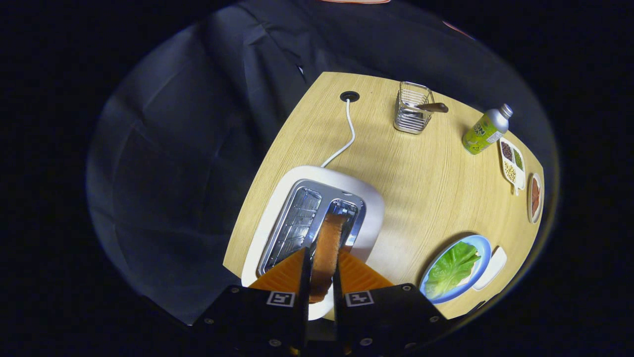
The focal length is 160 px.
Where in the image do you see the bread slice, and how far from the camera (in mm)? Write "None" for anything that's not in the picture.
column 327, row 248, 114 mm

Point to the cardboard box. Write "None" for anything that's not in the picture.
None

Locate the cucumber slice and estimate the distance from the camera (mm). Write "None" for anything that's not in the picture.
None

